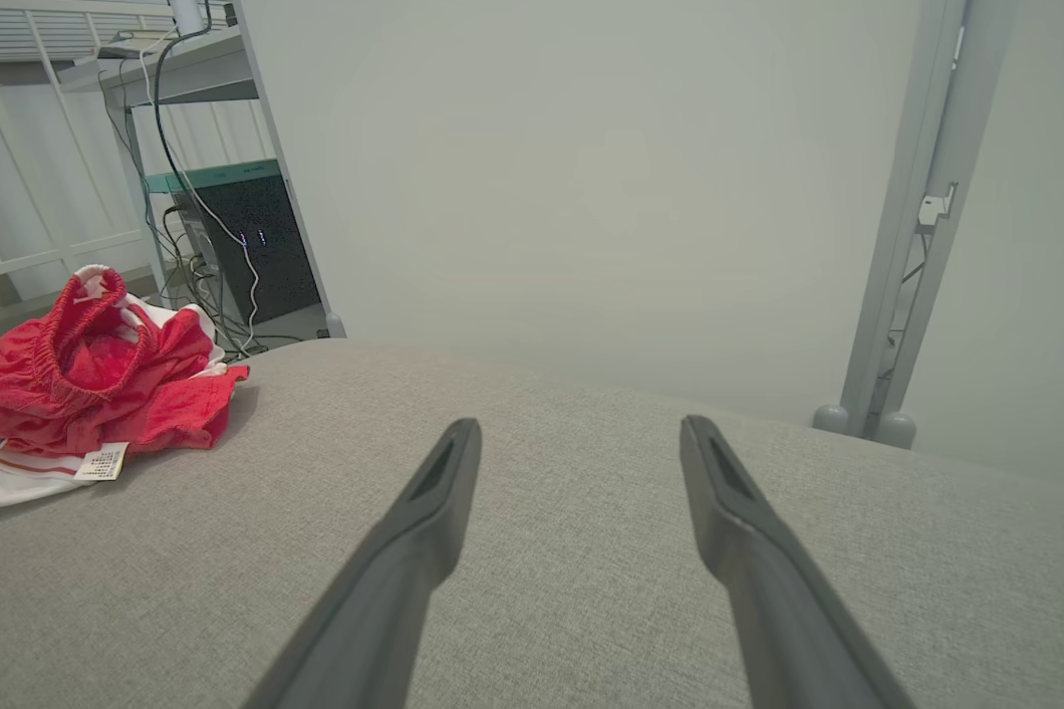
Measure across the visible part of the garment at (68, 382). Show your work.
True span ≈ 11.7 cm
Edges: (46, 314), (101, 480)
Span in pixels = √((101 - 46)² + (480 - 314)²) = 175 px
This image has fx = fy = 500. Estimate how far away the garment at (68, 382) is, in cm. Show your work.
Depth = focal length · true span / span in pixels = 500 · 11.7 / 175 = 33.4 cm
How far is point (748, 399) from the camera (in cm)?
66.8
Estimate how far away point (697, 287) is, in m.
0.633
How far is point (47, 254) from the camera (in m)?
1.933
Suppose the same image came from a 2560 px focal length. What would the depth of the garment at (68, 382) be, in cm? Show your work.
Depth = focal length · true span / span in pixels = 2560 · 11.7 / 175 = 171.2 cm
